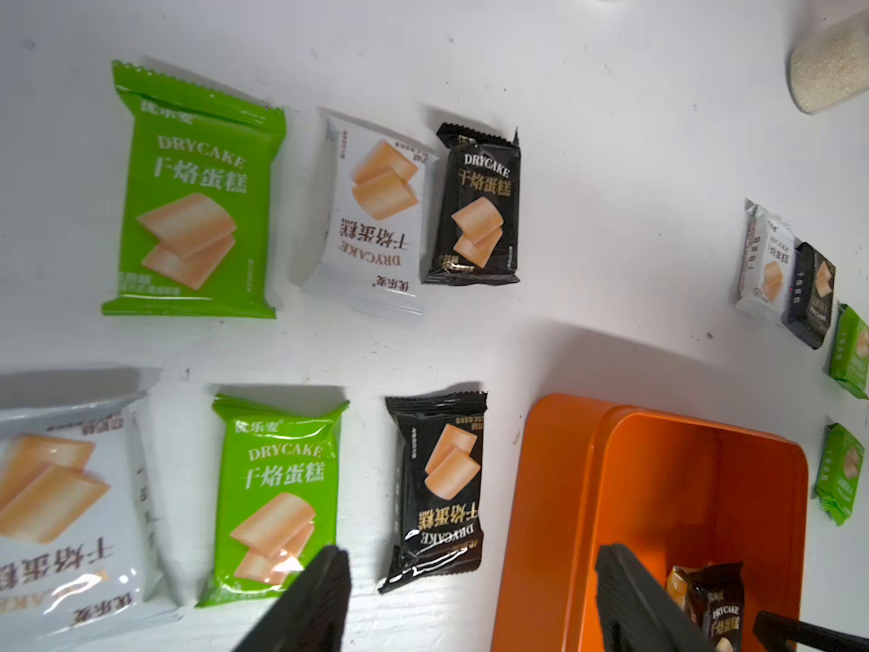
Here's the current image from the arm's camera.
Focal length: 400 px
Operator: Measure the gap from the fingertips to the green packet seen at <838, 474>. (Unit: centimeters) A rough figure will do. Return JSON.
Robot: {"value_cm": 44}
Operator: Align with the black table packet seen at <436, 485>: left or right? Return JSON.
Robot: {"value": "left"}
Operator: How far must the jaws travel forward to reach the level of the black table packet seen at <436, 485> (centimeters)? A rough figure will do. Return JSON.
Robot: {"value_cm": 8}
